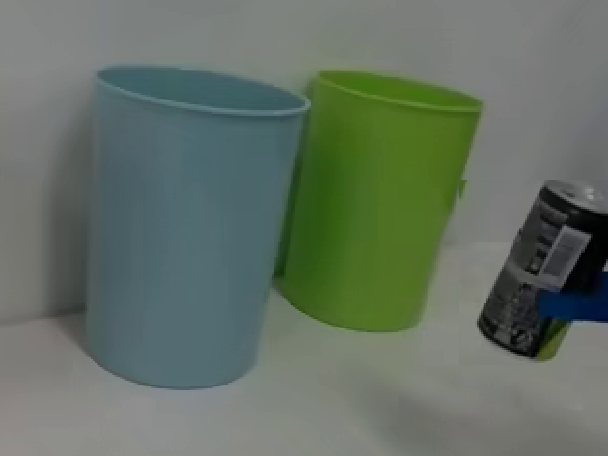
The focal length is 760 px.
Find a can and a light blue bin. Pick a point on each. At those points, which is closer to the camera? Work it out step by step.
Can: at (566, 236), depth ~ 44.2 cm
Light blue bin: at (186, 207), depth ~ 49.7 cm
Comparison: 44.2 < 49.7
Answer: can
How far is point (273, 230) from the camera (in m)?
0.546
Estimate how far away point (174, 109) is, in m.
0.468
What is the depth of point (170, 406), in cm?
54.9
